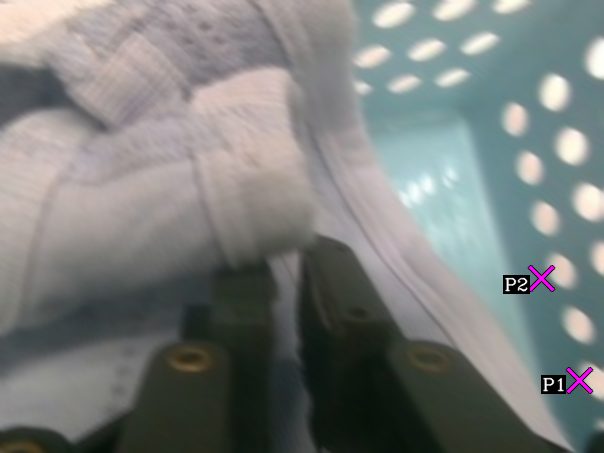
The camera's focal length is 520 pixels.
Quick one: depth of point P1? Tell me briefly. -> Close to 14.7 centimetres.
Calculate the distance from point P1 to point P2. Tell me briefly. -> approx 2.9 centimetres
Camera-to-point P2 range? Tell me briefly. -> About 15.6 centimetres.
